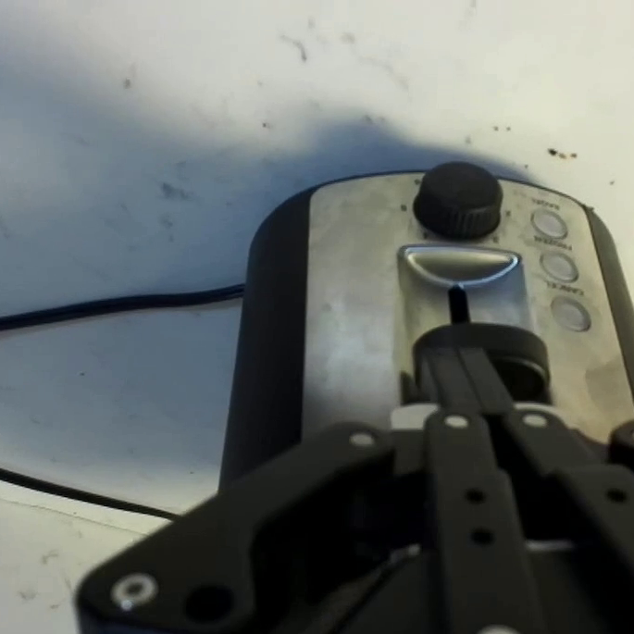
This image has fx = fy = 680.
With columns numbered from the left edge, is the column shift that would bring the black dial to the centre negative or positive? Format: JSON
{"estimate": "negative"}
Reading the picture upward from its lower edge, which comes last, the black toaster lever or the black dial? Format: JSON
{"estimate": "the black dial"}
